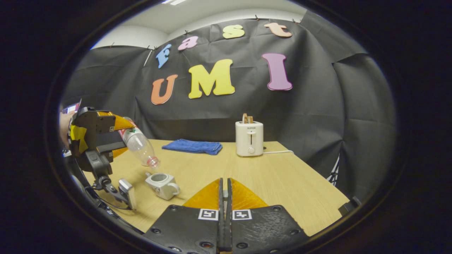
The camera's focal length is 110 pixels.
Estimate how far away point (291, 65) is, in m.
0.509
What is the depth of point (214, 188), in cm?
11.1
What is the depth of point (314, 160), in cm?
55.0
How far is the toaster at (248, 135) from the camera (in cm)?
49.5
